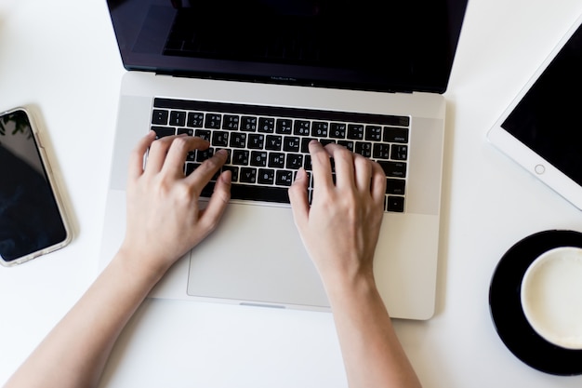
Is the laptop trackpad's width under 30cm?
Yes.
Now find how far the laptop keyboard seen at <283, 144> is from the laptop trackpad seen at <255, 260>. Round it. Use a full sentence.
The straight-line distance between the laptop trackpad seen at <255, 260> and the laptop keyboard seen at <283, 144> is 13cm.
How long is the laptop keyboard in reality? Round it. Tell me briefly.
The longest side of the laptop keyboard is approximately 27cm.
